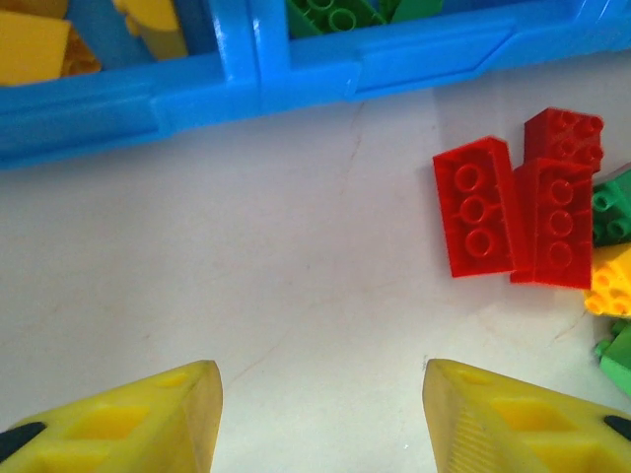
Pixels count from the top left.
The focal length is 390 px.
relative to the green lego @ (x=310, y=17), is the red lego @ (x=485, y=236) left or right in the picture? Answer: Right.
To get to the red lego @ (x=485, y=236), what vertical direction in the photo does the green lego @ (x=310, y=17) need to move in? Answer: Down.
